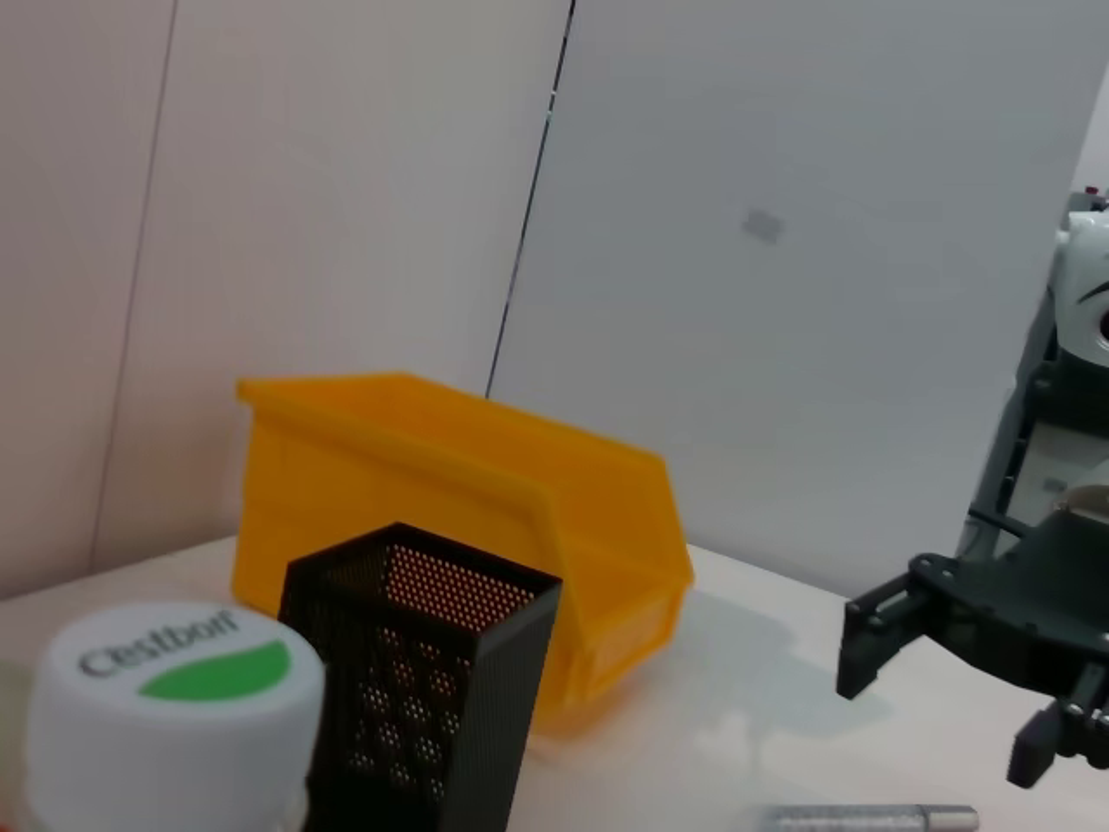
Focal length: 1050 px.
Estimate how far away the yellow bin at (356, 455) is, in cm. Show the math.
Actual size ≈ 23.5 cm
Edges: (246, 471), (678, 611)
Size in the image = √((678 − 246)² + (611 − 471)²) = 454 px
Depth = focal length × actual size / size in the image = 1050 × 23.5 / 454 = 54.4 cm
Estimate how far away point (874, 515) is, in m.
0.82
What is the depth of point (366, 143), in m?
0.68
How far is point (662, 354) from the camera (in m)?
0.87
